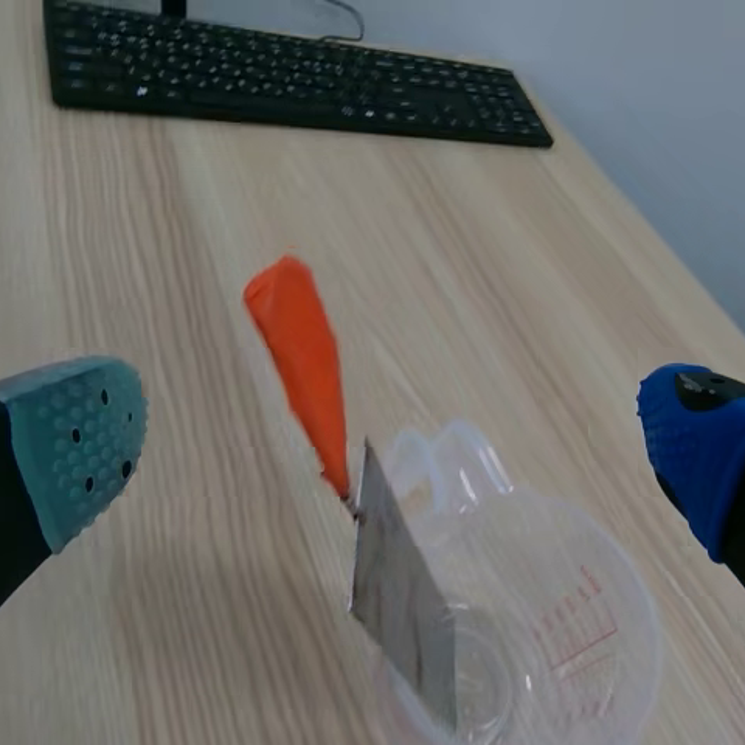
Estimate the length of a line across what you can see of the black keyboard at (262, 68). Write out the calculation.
True span ≈ 41.0 cm
Edge pixels: (46, 50), (524, 90)
Apparent span = sqrt((524 - 46)^2 + (90 - 50)^2) = 480 px
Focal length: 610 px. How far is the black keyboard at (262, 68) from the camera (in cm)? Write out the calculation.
Depth = focal length * true span / apparent span = 610 * 41.0 / 480 = 52.1 cm
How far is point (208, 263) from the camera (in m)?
0.35
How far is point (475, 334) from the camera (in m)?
0.39
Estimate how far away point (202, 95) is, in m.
0.43
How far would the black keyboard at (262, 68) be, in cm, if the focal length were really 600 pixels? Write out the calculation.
Depth = focal length * true span / apparent span = 600 * 41.0 / 480 = 51.2 cm
